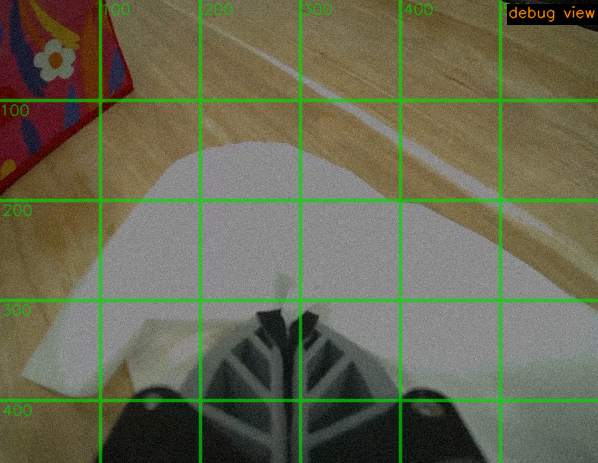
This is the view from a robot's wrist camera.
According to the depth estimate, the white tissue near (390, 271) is 5.1 inches from the camera.
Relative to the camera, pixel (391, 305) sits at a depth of 4.8 inches.
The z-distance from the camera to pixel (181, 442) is 2.5 inches.
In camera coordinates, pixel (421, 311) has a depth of 4.8 inches.
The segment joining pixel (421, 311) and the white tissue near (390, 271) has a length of 0.6 inches.
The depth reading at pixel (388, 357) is 4.5 inches.
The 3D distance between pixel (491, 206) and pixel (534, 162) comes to 1.7 inches.
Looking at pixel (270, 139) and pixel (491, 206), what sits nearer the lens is pixel (491, 206).
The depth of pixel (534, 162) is 6.8 inches.
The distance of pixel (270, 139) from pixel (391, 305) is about 4.0 inches.
